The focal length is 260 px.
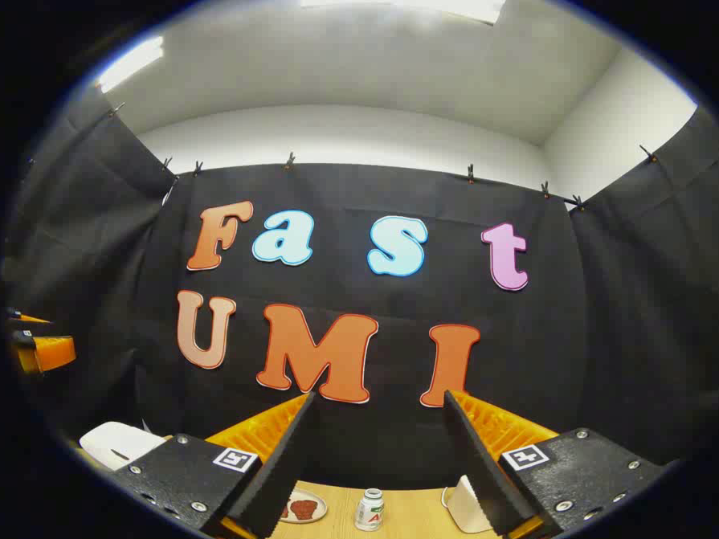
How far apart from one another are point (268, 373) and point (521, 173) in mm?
2382

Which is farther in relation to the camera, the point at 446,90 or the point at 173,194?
the point at 446,90

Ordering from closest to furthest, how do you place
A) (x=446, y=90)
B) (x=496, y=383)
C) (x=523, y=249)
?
(x=496, y=383)
(x=523, y=249)
(x=446, y=90)

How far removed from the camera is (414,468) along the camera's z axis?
572mm

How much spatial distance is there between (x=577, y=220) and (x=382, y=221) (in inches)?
37.25

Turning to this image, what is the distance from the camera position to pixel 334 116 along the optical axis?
1861 millimetres

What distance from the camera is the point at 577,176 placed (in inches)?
58.25

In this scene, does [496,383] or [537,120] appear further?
[537,120]

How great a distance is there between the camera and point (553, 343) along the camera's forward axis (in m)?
0.69

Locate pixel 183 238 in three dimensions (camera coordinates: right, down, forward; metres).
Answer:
(-0.712, -0.146, 0.859)

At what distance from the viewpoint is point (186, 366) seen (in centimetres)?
70.4

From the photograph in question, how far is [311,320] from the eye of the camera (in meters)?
0.77

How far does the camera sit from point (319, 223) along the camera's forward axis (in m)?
0.88

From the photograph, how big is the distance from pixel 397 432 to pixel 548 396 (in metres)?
0.55

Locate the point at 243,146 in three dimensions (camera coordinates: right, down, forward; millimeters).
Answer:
(-934, -1099, 1670)

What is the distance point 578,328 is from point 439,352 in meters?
0.59

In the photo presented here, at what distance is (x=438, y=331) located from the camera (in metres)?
0.75
